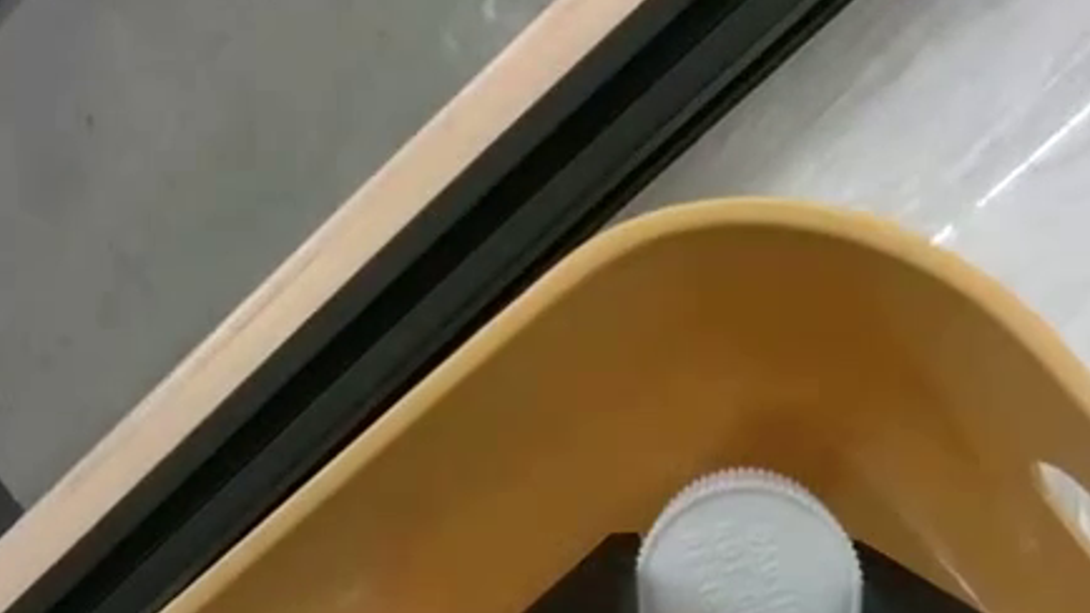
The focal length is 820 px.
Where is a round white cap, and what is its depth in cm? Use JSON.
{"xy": [749, 594], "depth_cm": 8.9}
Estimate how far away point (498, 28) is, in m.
0.988
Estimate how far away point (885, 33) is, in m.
0.153
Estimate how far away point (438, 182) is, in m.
0.154
